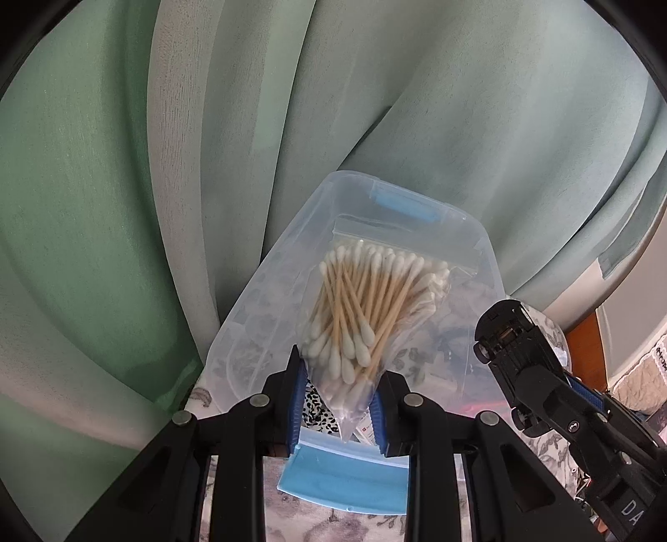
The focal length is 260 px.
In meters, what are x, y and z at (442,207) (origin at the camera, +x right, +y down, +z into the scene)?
(0.137, -0.097, 0.288)

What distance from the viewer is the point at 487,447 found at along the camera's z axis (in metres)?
0.049

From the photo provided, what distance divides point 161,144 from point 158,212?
0.051 metres

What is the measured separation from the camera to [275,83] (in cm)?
17.7

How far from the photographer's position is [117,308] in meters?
0.230

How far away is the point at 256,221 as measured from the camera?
308 millimetres

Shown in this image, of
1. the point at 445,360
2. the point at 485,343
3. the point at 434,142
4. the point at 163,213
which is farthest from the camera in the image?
the point at 445,360

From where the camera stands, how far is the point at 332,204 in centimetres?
29.7

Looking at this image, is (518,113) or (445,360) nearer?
(518,113)

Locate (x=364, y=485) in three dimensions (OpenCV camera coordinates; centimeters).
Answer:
(2.0, 12.4, 12.2)

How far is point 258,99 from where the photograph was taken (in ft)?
0.576

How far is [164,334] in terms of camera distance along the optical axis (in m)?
0.335

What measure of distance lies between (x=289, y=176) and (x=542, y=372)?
32.0cm

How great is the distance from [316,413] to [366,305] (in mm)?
199

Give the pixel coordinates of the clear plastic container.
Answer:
(267,292)

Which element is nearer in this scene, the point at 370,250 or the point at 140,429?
the point at 370,250

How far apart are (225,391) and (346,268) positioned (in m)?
0.092

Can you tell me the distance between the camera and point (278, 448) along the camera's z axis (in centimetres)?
6.4

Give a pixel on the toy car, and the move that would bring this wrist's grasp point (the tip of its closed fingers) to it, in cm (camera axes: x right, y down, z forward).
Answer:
(507,334), offset (8.9, -1.0, -2.3)
